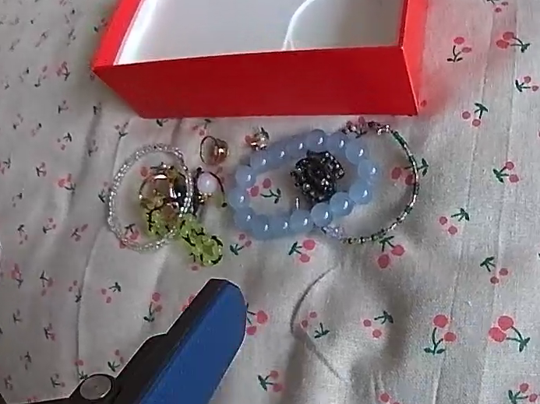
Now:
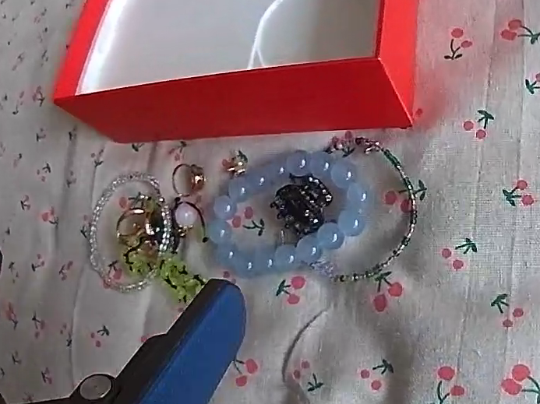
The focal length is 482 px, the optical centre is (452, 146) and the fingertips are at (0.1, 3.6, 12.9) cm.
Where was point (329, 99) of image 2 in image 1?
[350, 84]
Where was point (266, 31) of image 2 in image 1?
[298, 23]
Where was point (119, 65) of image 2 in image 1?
[156, 44]
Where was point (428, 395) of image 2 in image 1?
[424, 340]
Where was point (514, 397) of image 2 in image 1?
[499, 344]
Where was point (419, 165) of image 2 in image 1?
[423, 146]
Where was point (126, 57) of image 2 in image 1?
[162, 37]
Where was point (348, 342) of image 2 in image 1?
[353, 295]
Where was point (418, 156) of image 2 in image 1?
[422, 138]
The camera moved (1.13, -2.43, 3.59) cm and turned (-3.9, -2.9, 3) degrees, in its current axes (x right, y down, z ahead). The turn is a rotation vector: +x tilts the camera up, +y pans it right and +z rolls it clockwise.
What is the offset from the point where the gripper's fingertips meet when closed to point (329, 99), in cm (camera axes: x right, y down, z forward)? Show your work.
In image 1: (350, 84)
Lens distortion: small
With the camera's turn undone = (350, 84) rotated by (3.9, 2.9, -3) degrees = (370, 56)
Shift in y = 56 - 99 = -43 px
Pixels from centre = 56 - 146 = -90 px
Depth = (focal length * move down - pixels from centre * move ahead) / shift = (482 * (-2.43) - (-90) * 3.59) / (-43) = (-1171.26 - (-323.1)) / (-43) = -848.16 / (-43) = 19.7 cm
Right of the camera: about -5.2 cm
Down from the camera: about -2.0 cm
Offset = (right, down, depth) - fingertips = (-5.2, -2.0, 19.7) - (0.1, 3.6, 12.9) = (-5.3, -5.6, 6.8) cm
Between the fingers? no
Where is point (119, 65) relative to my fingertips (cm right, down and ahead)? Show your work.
In image 1: (156, 44)
Lens distortion: too large to triangulate
Depth: about 20.2 cm
Right of the camera: about -17.1 cm
Down from the camera: about -4.2 cm
Offset = (right, down, depth) - fingertips = (-17.1, -4.2, 20.2) - (0.1, 3.6, 12.9) = (-17.2, -7.8, 7.3) cm
Between the fingers? no
